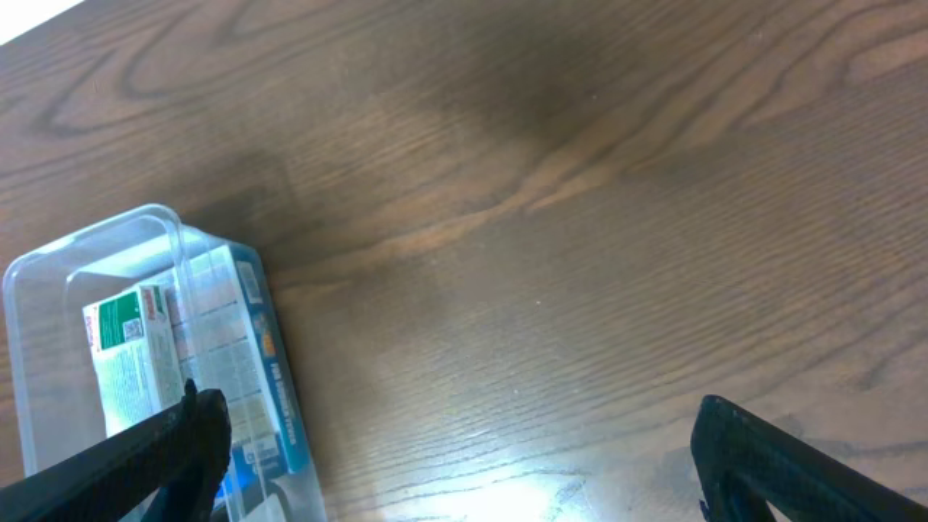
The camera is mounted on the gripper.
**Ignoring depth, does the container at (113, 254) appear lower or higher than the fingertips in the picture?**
The container at (113, 254) is higher in the picture.

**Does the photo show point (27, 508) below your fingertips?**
Yes.

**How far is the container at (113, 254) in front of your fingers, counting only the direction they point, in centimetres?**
Estimated 21.5 centimetres.

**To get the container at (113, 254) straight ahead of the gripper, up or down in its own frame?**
It's down in the gripper's frame.

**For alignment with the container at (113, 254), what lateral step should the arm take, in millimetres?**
Looks like 236 millimetres left.

